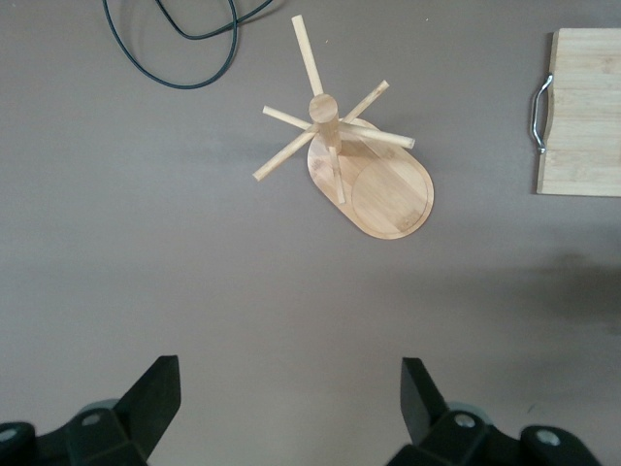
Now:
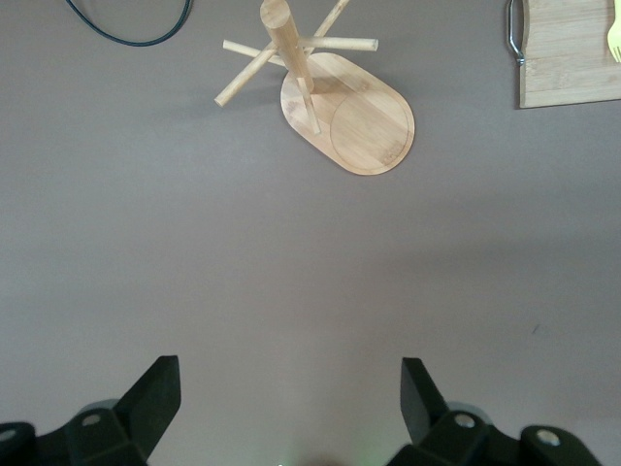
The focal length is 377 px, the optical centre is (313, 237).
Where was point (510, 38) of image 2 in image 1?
[534, 127]
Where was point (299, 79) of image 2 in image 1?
[330, 147]
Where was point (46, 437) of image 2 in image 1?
on the gripper
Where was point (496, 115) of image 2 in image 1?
[513, 196]
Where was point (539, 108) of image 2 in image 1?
[554, 195]
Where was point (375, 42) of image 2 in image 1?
[412, 141]
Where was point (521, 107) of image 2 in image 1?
[538, 193]
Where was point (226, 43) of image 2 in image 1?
[266, 108]
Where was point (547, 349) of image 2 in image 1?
hidden
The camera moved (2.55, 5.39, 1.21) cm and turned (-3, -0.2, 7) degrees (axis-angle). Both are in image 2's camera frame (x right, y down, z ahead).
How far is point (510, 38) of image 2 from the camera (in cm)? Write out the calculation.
Same point in image 1: (534, 127)
Lens distortion: small
With the camera's turn undone = (534, 127) rotated by (3, 0.2, -7) degrees = (523, 78)
Parallax in y = 78 - 38 = 40 px
Pixels from centre = 78 - 237 = -159 px
Depth = (focal length · move down - pixels from centre · move ahead) / parallax = (377 · 5.39 - (-159) · 1.21) / 40 = (2032.03 - (-192.39)) / 40 = 2224.42 / 40 = 55.6 cm
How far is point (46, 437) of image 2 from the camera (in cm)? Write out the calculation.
Same point in image 1: it moves with the camera, so can't triangulate
Depth ≈ 10.8 cm
